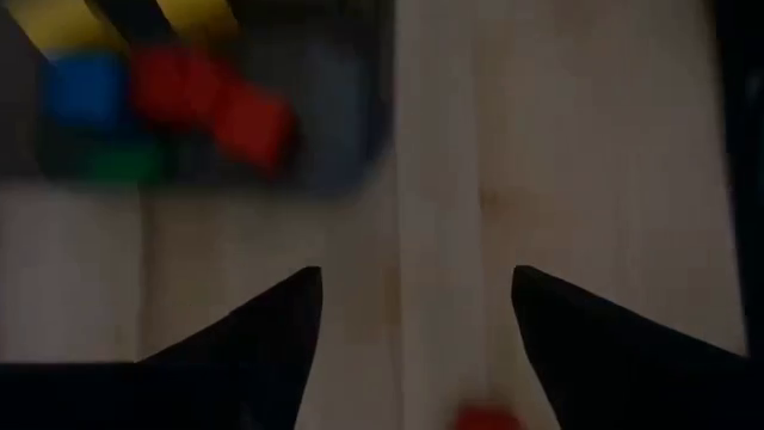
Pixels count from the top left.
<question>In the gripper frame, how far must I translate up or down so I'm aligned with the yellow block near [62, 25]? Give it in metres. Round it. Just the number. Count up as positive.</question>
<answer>+0.08</answer>
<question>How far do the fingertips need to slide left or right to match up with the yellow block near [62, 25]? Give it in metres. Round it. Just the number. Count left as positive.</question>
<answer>+0.16</answer>
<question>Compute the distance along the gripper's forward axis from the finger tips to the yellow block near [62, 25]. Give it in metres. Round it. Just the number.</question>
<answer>0.10</answer>
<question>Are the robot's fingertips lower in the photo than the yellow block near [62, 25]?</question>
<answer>yes</answer>
